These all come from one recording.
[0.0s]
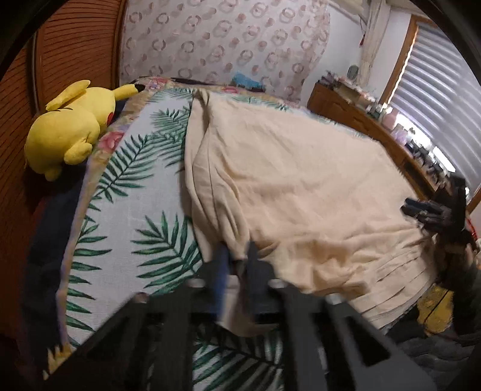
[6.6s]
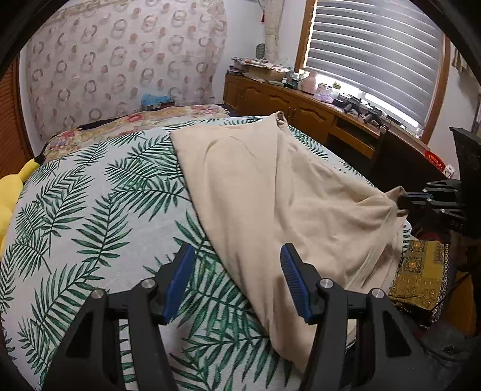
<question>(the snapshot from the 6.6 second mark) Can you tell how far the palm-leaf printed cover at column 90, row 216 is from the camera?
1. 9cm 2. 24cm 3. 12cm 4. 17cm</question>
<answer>4. 17cm</answer>
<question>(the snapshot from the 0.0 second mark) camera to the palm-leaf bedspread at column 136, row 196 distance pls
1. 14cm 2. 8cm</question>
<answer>1. 14cm</answer>
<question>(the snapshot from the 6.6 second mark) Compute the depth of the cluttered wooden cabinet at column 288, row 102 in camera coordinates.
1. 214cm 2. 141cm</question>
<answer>2. 141cm</answer>
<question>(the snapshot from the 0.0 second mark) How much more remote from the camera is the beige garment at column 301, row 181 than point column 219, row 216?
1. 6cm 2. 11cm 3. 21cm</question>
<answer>1. 6cm</answer>
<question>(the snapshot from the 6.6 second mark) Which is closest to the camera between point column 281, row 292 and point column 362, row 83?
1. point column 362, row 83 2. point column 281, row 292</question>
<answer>2. point column 281, row 292</answer>
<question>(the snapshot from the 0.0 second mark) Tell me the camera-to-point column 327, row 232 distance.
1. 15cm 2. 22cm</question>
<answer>1. 15cm</answer>
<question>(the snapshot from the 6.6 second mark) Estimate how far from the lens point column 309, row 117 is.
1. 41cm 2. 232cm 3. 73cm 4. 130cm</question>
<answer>4. 130cm</answer>
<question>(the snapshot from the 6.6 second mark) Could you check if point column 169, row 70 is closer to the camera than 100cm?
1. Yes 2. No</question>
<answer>2. No</answer>
